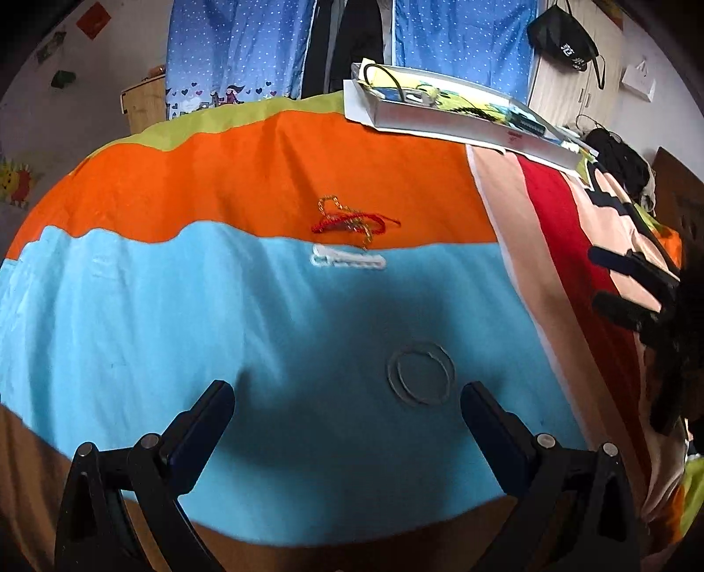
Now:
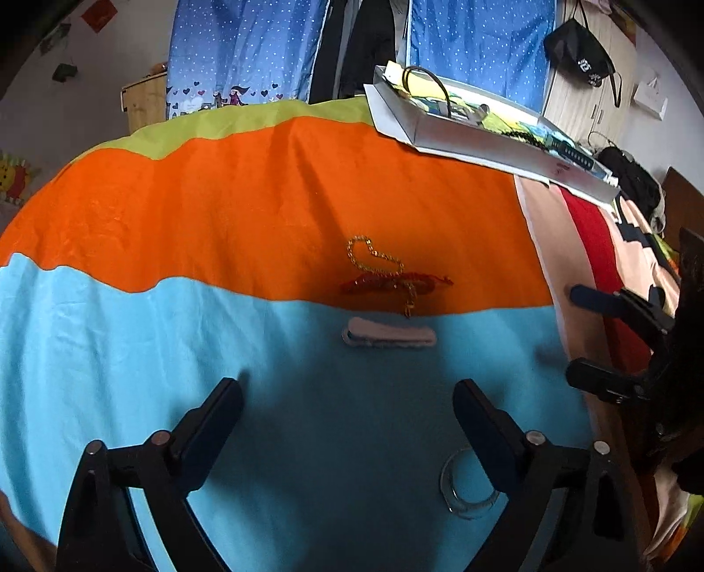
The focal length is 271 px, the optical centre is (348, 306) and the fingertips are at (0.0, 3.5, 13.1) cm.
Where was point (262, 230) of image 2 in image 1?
[255, 195]
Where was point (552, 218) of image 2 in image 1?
[502, 176]
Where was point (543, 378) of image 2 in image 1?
[487, 299]
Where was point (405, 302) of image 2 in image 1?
[363, 240]
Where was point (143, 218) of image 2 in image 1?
[161, 193]
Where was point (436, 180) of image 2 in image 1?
[393, 152]
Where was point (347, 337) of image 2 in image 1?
[313, 259]
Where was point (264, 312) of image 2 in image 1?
[255, 244]
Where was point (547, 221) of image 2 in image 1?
[496, 179]
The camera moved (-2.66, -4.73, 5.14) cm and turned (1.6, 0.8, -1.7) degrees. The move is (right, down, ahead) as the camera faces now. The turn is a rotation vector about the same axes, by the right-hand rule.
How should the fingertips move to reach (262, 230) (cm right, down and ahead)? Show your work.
Match in image 1: (255, 195)
Lens distortion: too large to triangulate
Depth ≈ 18.0 cm
Right of the camera ≈ -6.0 cm
Down from the camera ≈ -5.3 cm
From the fingertips = (right, down, depth) - fingertips = (-6.0, -5.3, 18.0) - (0.0, 3.5, 13.1) = (-6.0, -8.8, 4.9) cm
Between the fingers? no
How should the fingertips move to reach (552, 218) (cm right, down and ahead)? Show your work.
Match in image 1: (502, 176)
Lens distortion: too large to triangulate
Depth ≈ 20.6 cm
Right of the camera ≈ 20.8 cm
Down from the camera ≈ -9.0 cm
From the fingertips = (right, down, depth) - fingertips = (20.8, -9.0, 20.6) - (0.0, 3.5, 13.1) = (20.8, -12.5, 7.5) cm
Between the fingers? no
